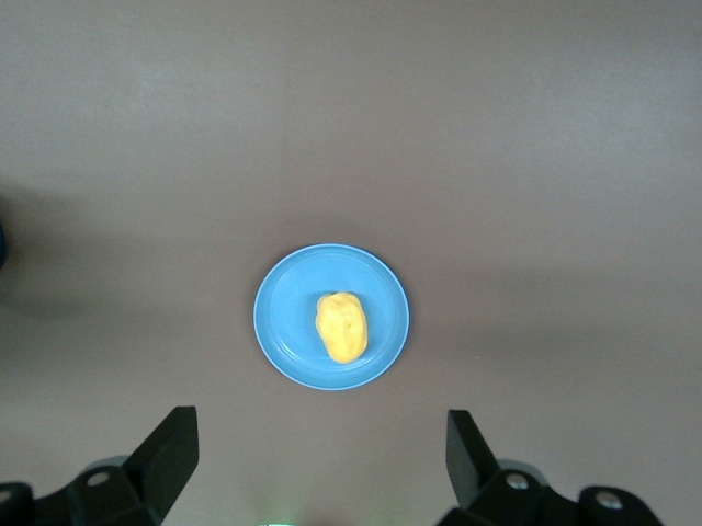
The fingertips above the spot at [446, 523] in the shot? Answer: Yep.
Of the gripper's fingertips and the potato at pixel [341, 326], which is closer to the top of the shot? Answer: The potato at pixel [341, 326].
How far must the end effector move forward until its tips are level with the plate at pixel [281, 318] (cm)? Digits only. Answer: 39.3
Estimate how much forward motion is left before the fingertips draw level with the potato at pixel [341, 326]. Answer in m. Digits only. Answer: 0.340
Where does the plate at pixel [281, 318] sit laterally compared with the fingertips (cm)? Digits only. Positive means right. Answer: -8.1
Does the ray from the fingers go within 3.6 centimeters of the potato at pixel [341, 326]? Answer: Nope.
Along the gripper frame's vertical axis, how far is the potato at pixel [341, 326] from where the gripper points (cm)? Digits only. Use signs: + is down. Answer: 5.3
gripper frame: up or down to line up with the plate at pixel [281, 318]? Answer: down
